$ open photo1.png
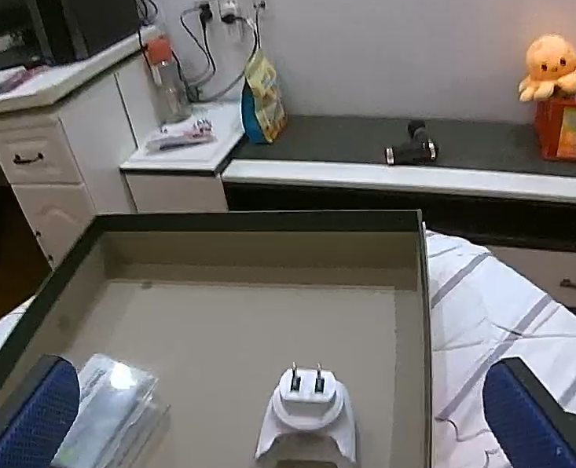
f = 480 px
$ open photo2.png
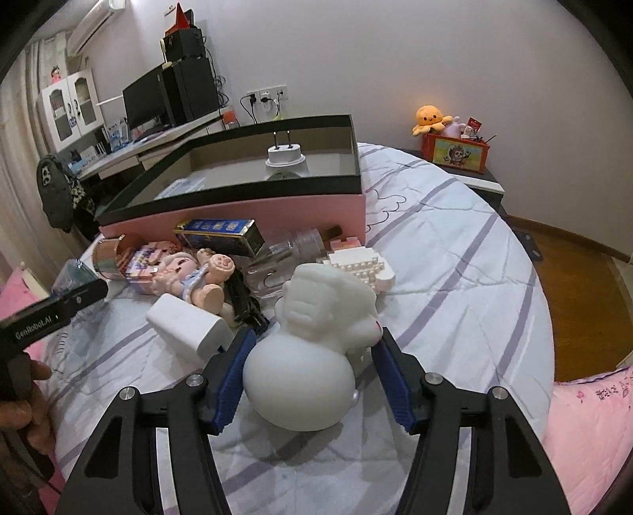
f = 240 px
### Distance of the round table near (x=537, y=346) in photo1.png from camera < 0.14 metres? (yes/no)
no

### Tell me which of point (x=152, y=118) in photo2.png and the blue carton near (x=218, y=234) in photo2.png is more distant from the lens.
point (x=152, y=118) in photo2.png

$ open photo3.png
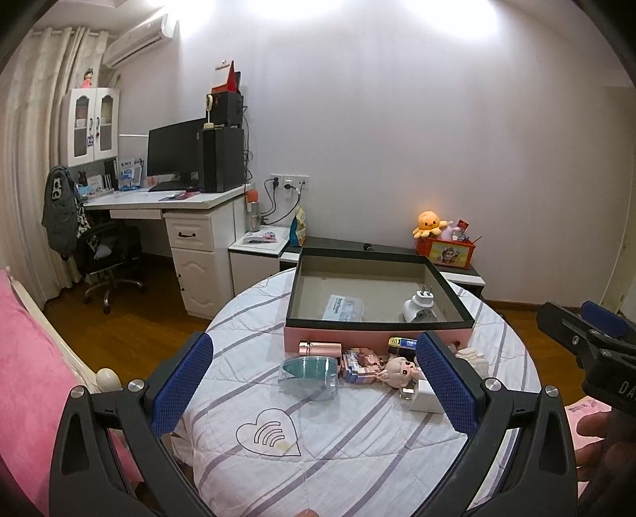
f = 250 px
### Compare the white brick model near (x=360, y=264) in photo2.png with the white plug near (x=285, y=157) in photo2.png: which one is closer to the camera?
the white brick model

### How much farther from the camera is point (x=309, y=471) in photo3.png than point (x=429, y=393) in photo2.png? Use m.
0.104 metres

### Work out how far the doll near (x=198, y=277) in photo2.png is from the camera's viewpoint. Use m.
roughly 0.134 metres

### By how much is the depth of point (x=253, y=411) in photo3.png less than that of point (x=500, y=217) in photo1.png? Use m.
0.797 metres

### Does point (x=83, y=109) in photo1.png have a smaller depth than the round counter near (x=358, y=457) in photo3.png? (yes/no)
no

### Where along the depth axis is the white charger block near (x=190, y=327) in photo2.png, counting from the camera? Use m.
roughly 0.107 metres

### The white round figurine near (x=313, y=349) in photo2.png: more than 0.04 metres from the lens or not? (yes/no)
yes

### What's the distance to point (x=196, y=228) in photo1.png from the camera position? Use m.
roughly 0.395 metres

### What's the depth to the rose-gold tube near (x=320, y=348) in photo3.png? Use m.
roughly 0.282 metres

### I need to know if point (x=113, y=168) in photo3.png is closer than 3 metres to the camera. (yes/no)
yes

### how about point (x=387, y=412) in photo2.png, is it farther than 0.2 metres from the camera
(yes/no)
no

